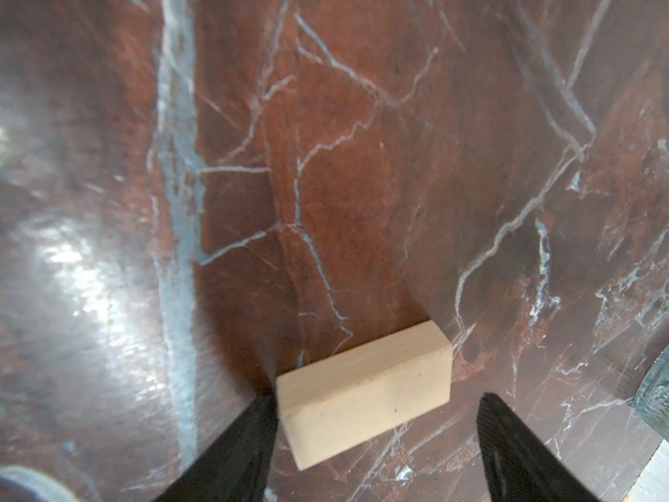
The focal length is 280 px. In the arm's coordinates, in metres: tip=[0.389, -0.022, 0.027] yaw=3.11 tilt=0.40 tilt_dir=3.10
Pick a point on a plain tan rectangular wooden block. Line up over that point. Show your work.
Plain tan rectangular wooden block: pixel (363, 405)
Going straight down, the gripper lands at: (376, 409)
Error right in the picture ≈ -0.005 m
Error up in the picture ≈ 0.004 m
Picture right, in the arm's axes = (cos(yaw), sin(yaw)) = (cos(3.11), sin(3.11)) = (-1.000, 0.032)
Picture up, in the arm's axes = (-sin(yaw), cos(yaw)) = (-0.032, -1.000)
Move = error right × picture right + error up × picture up = -0.005 × (-1.000, 0.032) + 0.004 × (-0.032, -1.000) = (0.005, -0.004) m
Target = tip + move = (0.389, -0.022) + (0.005, -0.004) = (0.394, -0.026) m
Length of the move = √(0.005² + (-0.004)²) = 0.006 m
Already lined up (within 0.02 m)? 0.006 < 0.02, so yes
